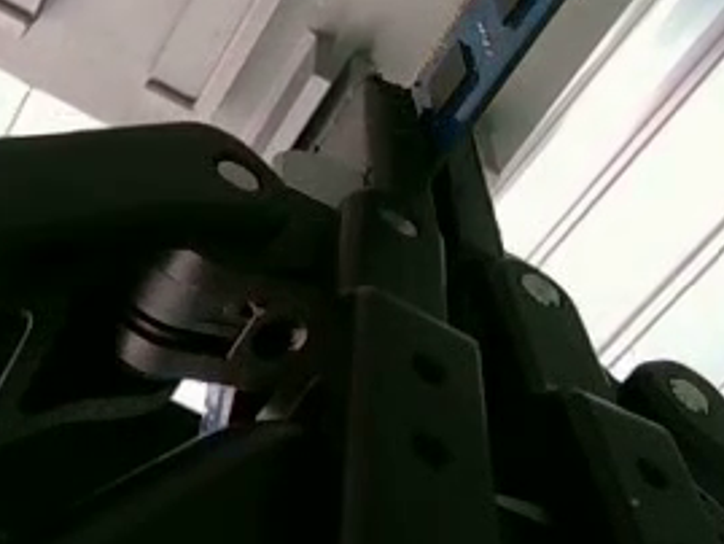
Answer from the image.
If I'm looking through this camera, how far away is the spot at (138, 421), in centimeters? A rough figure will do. roughly 11 cm
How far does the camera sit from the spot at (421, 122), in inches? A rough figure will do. roughly 6 in
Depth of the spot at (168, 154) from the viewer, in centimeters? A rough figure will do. roughly 11 cm
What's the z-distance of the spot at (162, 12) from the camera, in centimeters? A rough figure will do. roughly 25 cm
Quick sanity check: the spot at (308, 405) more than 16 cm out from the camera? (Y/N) N
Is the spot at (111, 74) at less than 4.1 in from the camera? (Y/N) N
